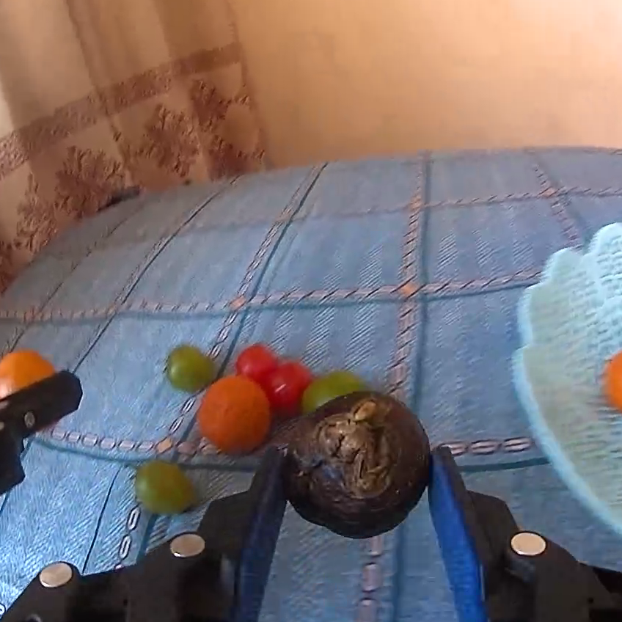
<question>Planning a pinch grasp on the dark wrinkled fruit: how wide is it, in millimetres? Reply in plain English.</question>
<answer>Close to 36 mm.</answer>
